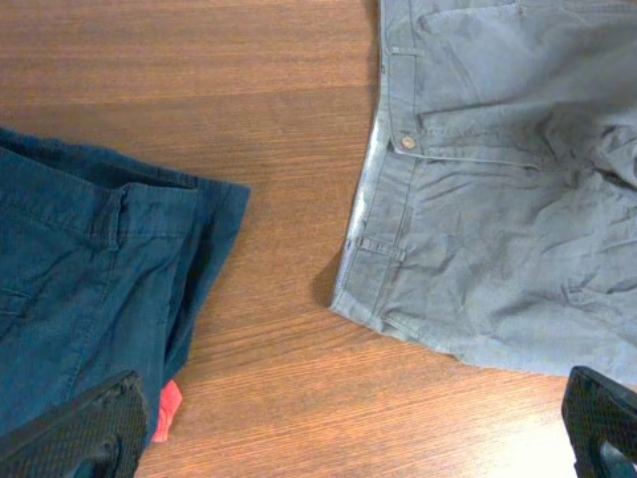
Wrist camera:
> What distance separates point [442, 156] from point [276, 133], in m? No need to be exact. Digits only.
0.18
> How far is point [482, 286] located from point [439, 186], in m? No need to be exact. Digits only.
0.11
> How far do you reckon point [427, 128] is from point [244, 252], in m? No need to be exact. Digits only.
0.24
> Quick sanity check: point [244, 252] more than 0.2 m out from the camera? Reply YES or NO.
YES.
> How far back from the lens is point [427, 128], in m? No need to be exact. Digits only.
0.47
> What is the distance between the camera and point [439, 186], in m? No need to be exact. Digits only.
0.45
> Please verify whether the lens is less than 0.6 m from point [482, 286]. Reply YES or NO.
YES.
> For this image, determine the depth of point [276, 133]. I need it in m. No need to be exact. Digits only.
0.45
